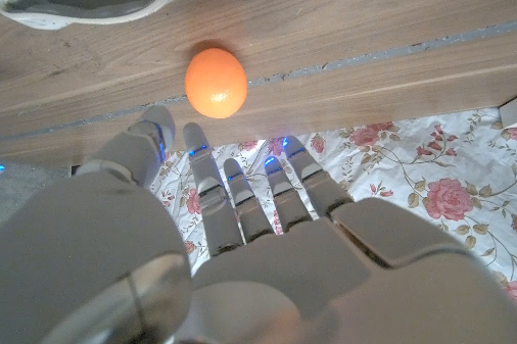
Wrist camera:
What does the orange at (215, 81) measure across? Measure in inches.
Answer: 2.8 in.
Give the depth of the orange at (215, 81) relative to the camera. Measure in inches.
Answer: 10.0 in.
